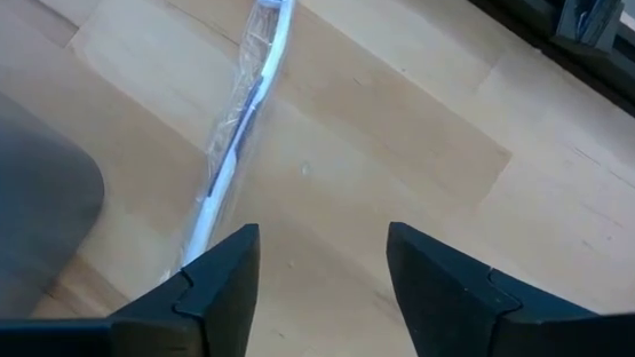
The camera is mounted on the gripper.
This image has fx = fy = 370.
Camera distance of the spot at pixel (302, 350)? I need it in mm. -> 171 millimetres
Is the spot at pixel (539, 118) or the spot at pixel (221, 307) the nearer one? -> The spot at pixel (221, 307)
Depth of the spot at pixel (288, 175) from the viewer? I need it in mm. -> 177 millimetres
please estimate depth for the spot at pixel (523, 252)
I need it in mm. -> 183 millimetres
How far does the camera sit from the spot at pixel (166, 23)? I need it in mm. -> 178 millimetres
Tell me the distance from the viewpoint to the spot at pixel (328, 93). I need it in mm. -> 182 millimetres
